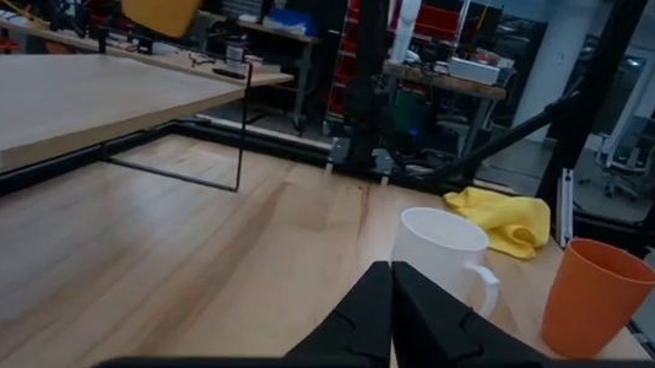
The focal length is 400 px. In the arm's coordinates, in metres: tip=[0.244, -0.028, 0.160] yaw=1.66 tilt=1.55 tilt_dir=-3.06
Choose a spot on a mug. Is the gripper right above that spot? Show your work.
Mug: pixel (445, 253)
Spot straight below the gripper: below the picture
Gap right in the picture ≈ 0.088 m
Gap up in the picture ≈ 0.221 m
Picture right, in the arm's axes = (cos(yaw), sin(yaw)) = (cos(1.66), sin(1.66)) = (-0.089, 0.996)
Picture up, in the arm's axes = (-sin(yaw), cos(yaw)) = (-0.996, -0.089)
Move = gap right · picture right + gap up · picture up = 0.088 · (-0.089, 0.996) + 0.221 · (-0.996, -0.089) = (-0.228, 0.068) m
New position = tip + move = (0.244, -0.028) + (-0.228, 0.068) = (0.016, 0.040) m
Distance to move = √((-0.228)² + 0.068²) = 0.238 m
Lined up (within 0.02 m)? 0.238 ≥ 0.02, so no
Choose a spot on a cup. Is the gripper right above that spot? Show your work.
Cup: pixel (590, 298)
Spot straight below the gripper: below the picture
Gap right in the picture ≈ 0.230 m
Gap up in the picture ≈ 0.216 m
Picture right, in the arm's axes = (cos(yaw), sin(yaw)) = (cos(1.66), sin(1.66)) = (-0.089, 0.996)
Picture up, in the arm's axes = (-sin(yaw), cos(yaw)) = (-0.996, -0.089)
Move = gap right · picture right + gap up · picture up = 0.230 · (-0.089, 0.996) + 0.216 · (-0.996, -0.089) = (-0.236, 0.210) m
New position = tip + move = (0.244, -0.028) + (-0.236, 0.210) = (0.008, 0.182) m
Distance to move = √((-0.236)² + 0.210²) = 0.316 m
Lined up (within 0.02 m)? 0.316 ≥ 0.02, so no
